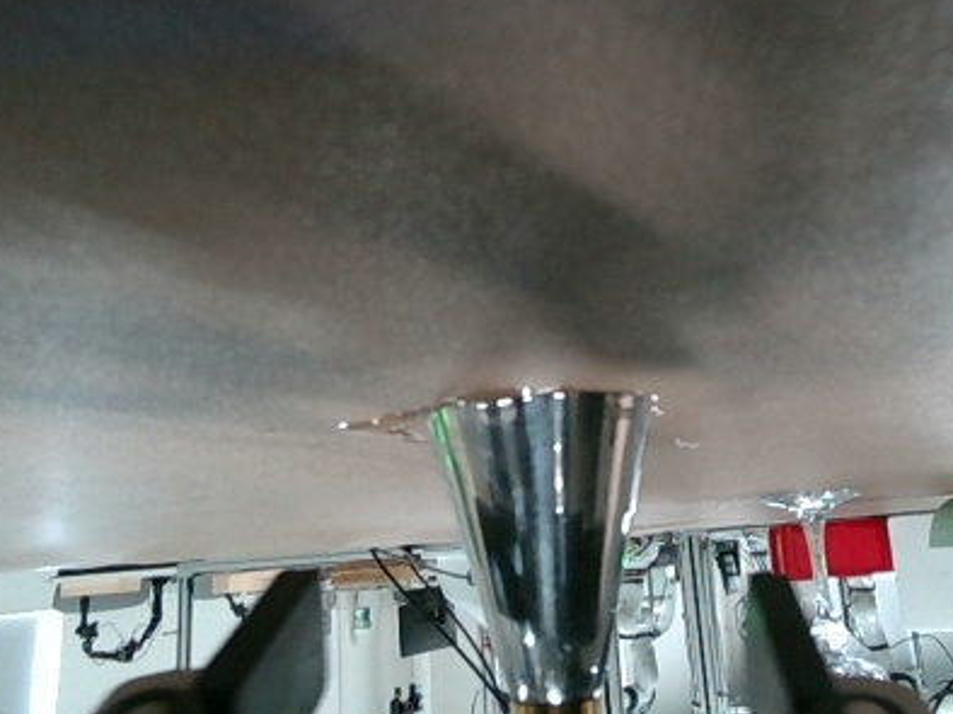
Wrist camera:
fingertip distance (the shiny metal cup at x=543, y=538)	0.03 m
